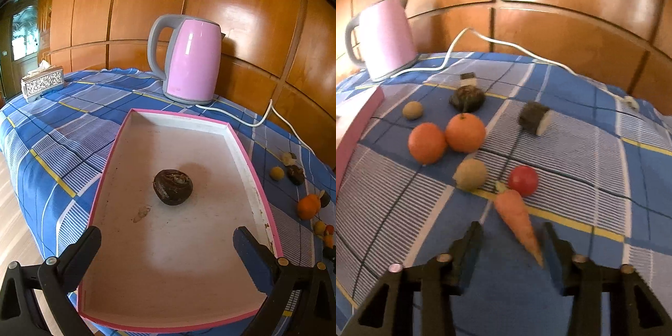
Prompt: please estimate depth for the greenish-brown fruit at (x=470, y=173)
Response: Around 13.2 centimetres.

Prompt: Does the camera see the smaller brownish fruit at (x=412, y=110) from a shorter distance than point (x=498, y=275)? (yes/no)
Response: No

Prompt: Need the farther of the stalk at (x=467, y=98) and point (x=533, y=69) from the camera.
Response: Looks like point (x=533, y=69).

Prompt: How far from the camera would you say the red tomato at (x=523, y=180) is?
Response: It's roughly 13.0 centimetres from the lens.

Prompt: Tell me whether the carrot at (x=517, y=220) is closer to the camera than point (x=576, y=109). (yes/no)
Response: Yes

Prompt: Given 20 centimetres, is point (x=562, y=51) nearer the camera than that? (yes/no)
Response: No

Prompt: If you measured straight from the smaller brownish fruit at (x=412, y=110) to the carrot at (x=517, y=220) with a ruler, what would you get?
Response: I'd say 18.8 centimetres.

